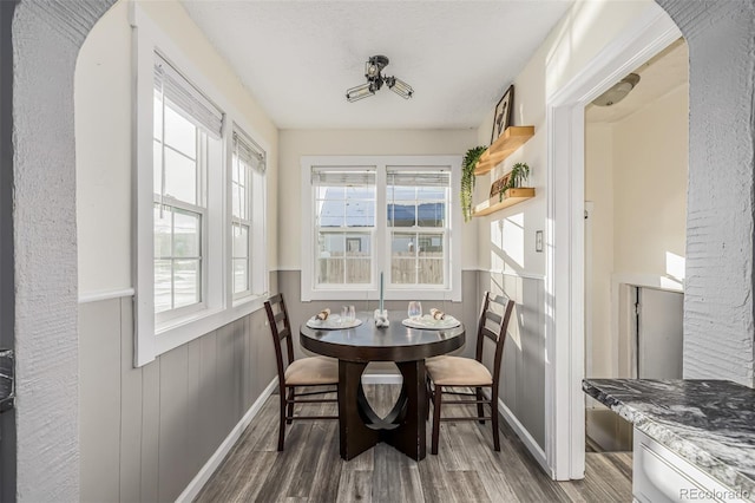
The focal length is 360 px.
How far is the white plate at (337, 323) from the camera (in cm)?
247.6
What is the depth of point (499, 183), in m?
2.678
